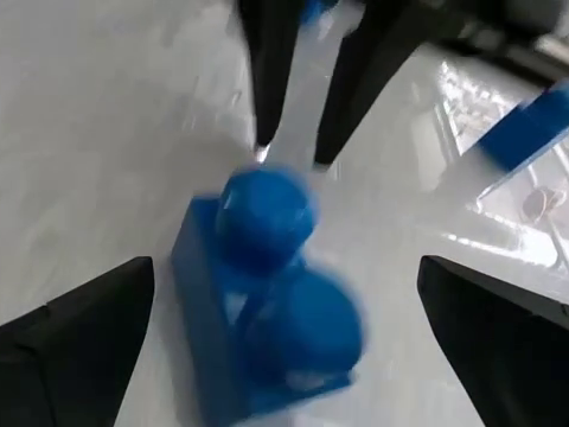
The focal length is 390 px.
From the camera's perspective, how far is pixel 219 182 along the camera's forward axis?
169 mm

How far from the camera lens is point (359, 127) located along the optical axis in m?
0.241

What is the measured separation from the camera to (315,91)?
9.64 inches

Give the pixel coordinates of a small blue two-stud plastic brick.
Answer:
[266,297]

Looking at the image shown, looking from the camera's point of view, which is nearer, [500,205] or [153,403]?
[153,403]

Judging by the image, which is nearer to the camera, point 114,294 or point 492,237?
point 114,294

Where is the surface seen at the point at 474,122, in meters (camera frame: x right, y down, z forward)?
(0.146, -0.070, 0.311)

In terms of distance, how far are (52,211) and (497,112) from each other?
1.137ft

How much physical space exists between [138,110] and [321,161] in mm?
89

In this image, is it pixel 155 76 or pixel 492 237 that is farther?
pixel 492 237

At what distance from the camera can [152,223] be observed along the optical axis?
0.143m

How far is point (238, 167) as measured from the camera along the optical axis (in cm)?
17.9

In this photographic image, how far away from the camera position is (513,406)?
79 mm

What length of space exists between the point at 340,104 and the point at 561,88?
6.93 inches

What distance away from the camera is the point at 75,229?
0.129m

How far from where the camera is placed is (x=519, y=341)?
3.03 inches

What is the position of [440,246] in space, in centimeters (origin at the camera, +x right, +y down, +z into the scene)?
(8.0, 1.7, 20.7)

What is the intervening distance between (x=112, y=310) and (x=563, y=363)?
8.3 cm
